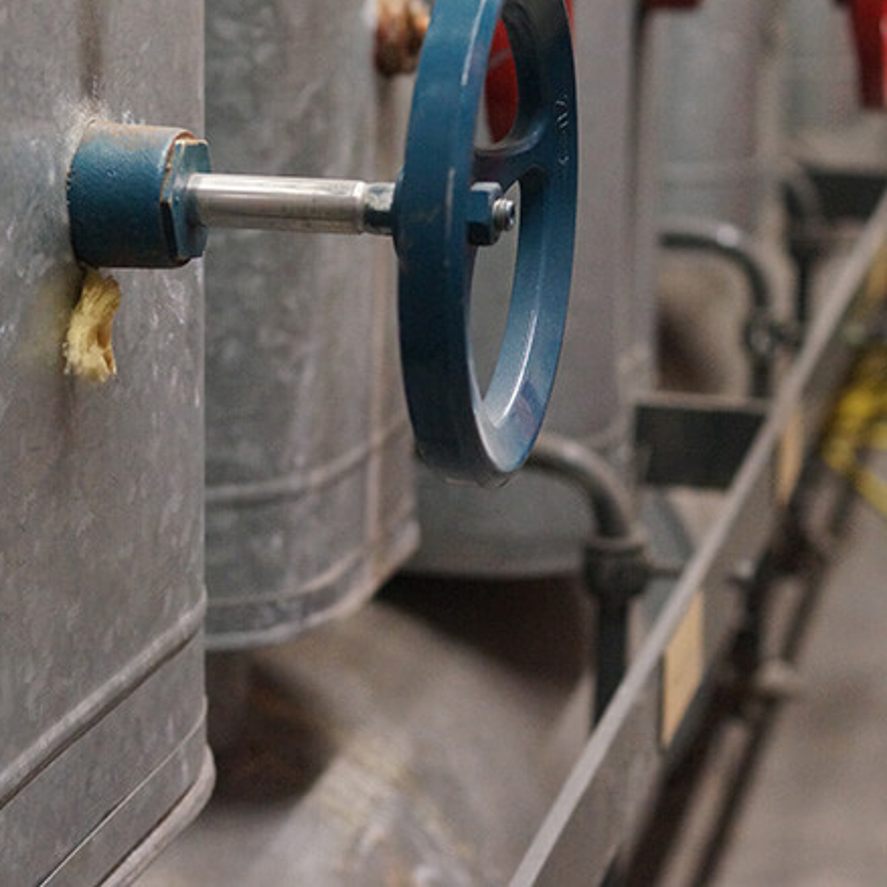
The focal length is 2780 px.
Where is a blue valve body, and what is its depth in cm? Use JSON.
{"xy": [134, 197], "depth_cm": 108.2}
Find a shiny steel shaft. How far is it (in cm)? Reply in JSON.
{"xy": [290, 203], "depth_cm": 109.4}
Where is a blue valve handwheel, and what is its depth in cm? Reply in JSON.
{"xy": [446, 203], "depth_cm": 99.3}
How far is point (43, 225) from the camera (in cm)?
107.6
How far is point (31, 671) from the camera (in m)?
1.090
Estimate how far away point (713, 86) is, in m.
2.459
